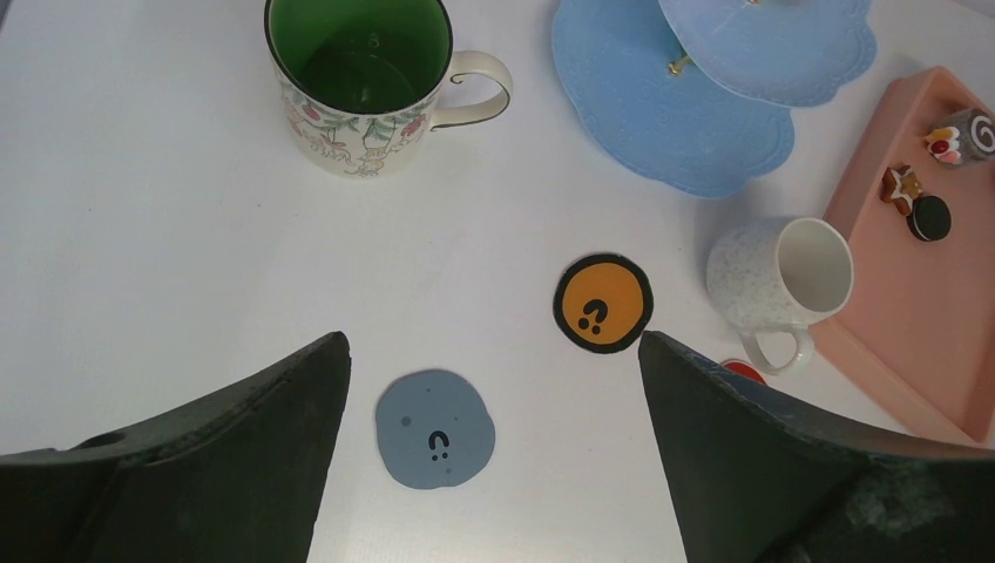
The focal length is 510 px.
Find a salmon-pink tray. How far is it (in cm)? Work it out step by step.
Location: (906, 340)
Endpoints: (903, 79), (903, 424)
Span in the image = 424 - 79 = 345 px
Physical span ≈ 36.3 cm
Distance from the camera = focal length · physical span / span in the image = 510 · 36.3 / 345 = 53.7 cm
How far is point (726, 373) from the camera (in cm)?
10.7
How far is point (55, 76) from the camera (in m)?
0.329
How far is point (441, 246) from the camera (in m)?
0.387
